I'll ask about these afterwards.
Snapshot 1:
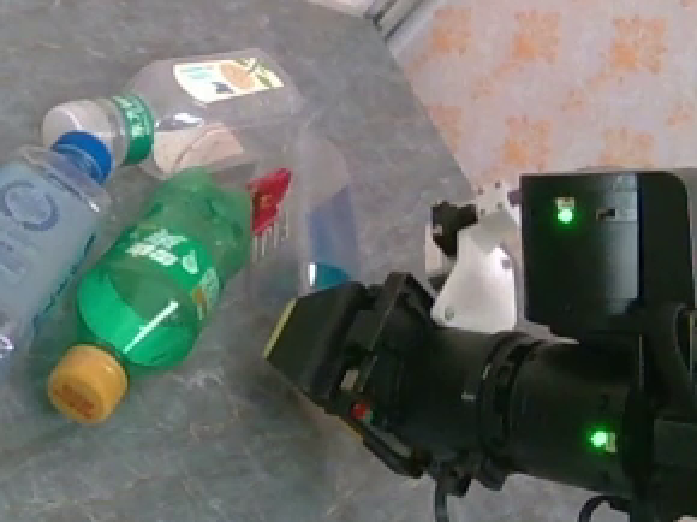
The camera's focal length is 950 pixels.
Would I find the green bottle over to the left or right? left
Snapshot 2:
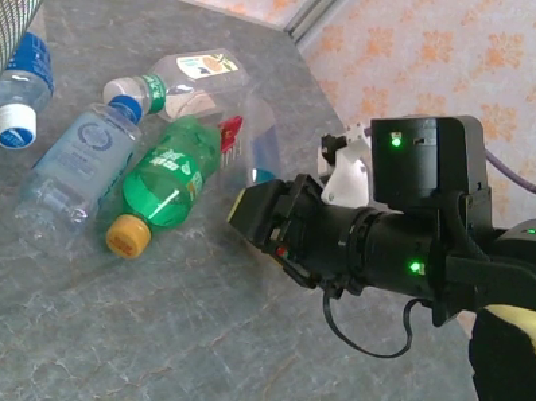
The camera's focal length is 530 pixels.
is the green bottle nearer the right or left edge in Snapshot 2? left
